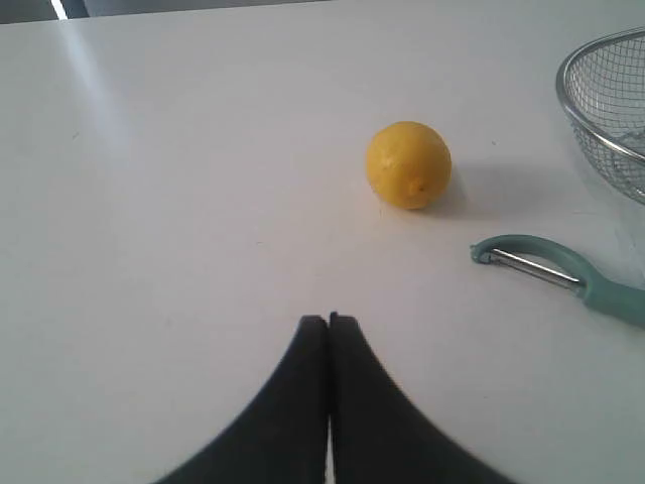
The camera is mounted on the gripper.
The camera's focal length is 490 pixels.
For someone being photographed and looking back at this camera, is the teal-handled peeler on their right or left?
Answer: left
If the yellow lemon tows the teal-handled peeler behind it, which way is the pair heading in the image, left or right?
Answer: left
